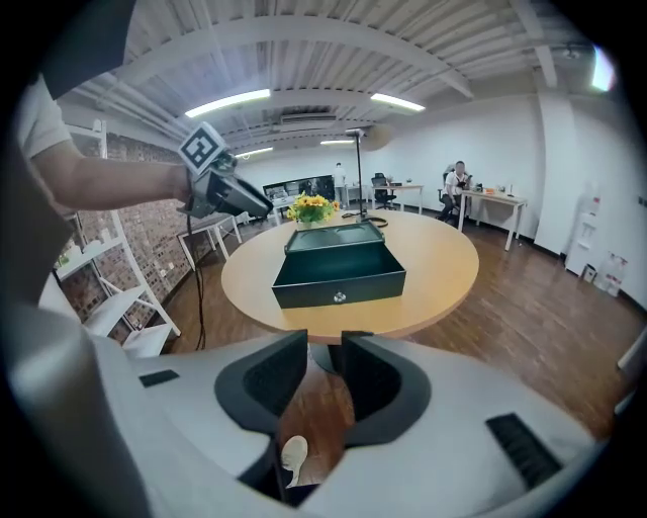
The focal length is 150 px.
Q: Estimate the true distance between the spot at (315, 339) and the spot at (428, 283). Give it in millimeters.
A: 233 mm
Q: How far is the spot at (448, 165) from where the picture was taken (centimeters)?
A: 274.2 cm
